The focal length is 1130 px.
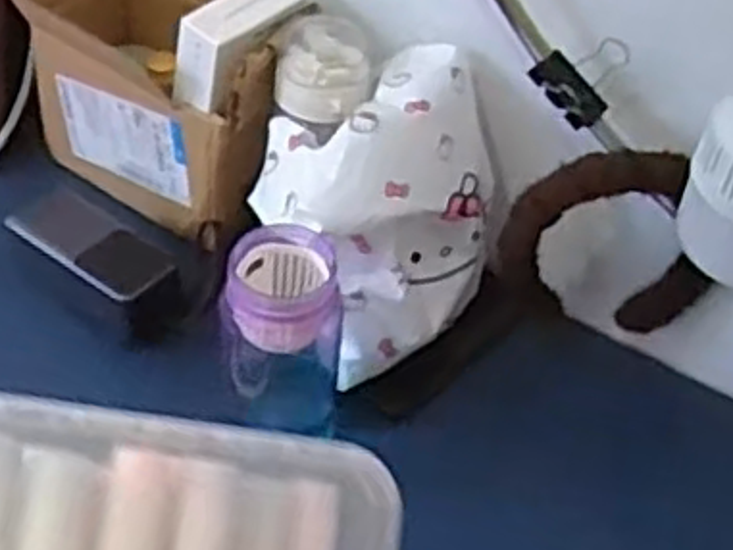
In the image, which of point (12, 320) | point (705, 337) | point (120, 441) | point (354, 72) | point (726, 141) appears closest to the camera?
point (120, 441)

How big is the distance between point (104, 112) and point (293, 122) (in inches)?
8.55

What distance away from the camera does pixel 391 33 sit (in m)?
0.823

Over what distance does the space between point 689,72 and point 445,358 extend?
0.929 feet

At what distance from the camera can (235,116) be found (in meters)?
0.794

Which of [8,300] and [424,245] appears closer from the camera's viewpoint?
[424,245]

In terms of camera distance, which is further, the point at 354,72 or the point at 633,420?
the point at 633,420

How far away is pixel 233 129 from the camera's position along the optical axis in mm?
801

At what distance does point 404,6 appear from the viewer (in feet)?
2.677

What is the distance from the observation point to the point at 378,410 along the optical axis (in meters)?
0.870

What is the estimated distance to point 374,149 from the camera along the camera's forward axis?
71.3 cm

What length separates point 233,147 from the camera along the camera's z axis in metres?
0.806

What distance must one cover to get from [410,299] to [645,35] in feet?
0.771

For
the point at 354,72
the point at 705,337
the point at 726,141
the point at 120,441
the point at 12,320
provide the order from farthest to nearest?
1. the point at 12,320
2. the point at 705,337
3. the point at 354,72
4. the point at 726,141
5. the point at 120,441

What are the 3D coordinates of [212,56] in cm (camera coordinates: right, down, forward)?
(-10.8, -15.3, 78.3)

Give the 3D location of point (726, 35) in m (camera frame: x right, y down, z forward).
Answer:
(0.217, -0.144, 0.672)

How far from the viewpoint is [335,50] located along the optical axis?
0.782 meters

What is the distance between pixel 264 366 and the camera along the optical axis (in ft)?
2.402

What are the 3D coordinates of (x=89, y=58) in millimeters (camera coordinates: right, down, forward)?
(-223, -174, 904)

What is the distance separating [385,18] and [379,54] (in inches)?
1.09

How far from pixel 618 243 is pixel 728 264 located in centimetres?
30.6

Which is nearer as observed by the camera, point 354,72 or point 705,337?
point 354,72

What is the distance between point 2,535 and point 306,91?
1.976 feet
